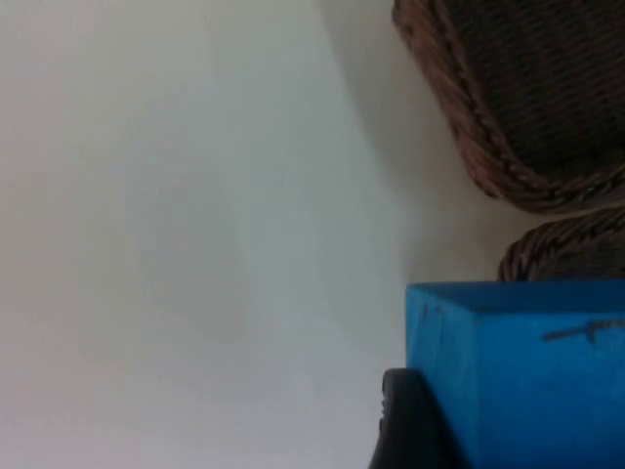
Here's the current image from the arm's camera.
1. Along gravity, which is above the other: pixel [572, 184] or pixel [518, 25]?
pixel [572, 184]
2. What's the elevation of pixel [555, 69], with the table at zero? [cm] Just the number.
2.1
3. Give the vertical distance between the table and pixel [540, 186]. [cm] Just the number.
7.4
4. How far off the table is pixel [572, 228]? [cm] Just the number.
6.3
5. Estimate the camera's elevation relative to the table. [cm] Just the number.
30.8
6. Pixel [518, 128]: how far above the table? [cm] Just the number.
2.0
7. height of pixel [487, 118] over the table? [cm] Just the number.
7.5
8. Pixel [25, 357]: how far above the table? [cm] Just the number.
0.0
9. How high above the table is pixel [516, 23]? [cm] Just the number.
1.9
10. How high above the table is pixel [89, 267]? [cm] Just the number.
0.0
